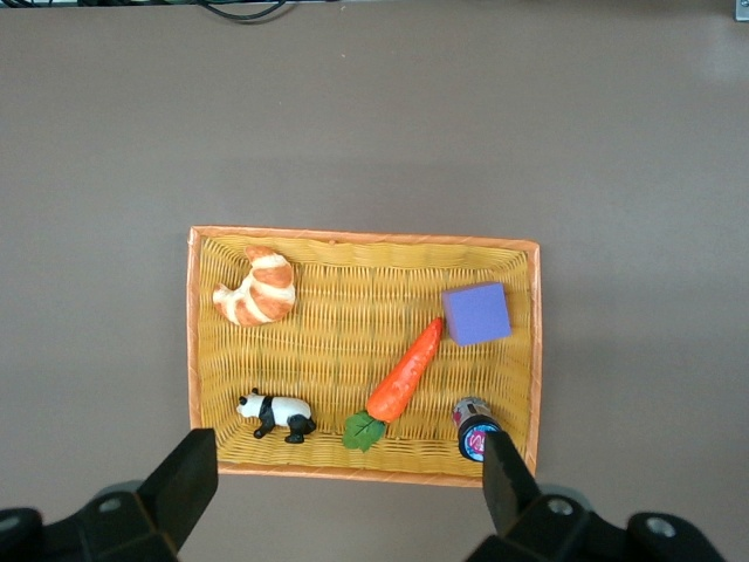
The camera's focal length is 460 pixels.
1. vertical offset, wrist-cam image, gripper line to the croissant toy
Up: 16mm
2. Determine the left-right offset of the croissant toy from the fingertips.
Left: 122mm
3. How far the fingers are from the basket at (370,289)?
Approx. 407mm
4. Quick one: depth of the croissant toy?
Approx. 521mm
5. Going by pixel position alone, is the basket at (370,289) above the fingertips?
Yes
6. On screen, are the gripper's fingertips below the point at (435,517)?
No
